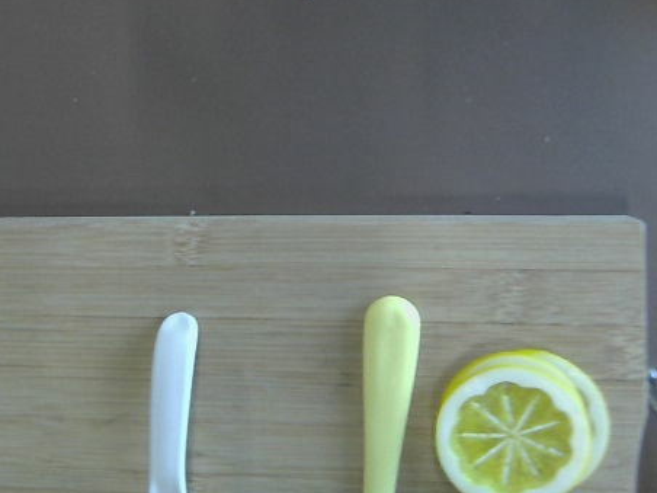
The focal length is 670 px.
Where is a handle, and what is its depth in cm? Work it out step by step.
Pixel: (393, 319)
Edges: (363, 400), (409, 400)
Span in pixels = 409 - 363 = 46 px
Actual span ≈ 1.9 cm
Depth = focal length × actual span / span in pixels = 670 × 1.9 / 46 = 27.7 cm
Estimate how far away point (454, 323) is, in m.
0.274
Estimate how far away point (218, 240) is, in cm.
28.4
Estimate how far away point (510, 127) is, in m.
0.285
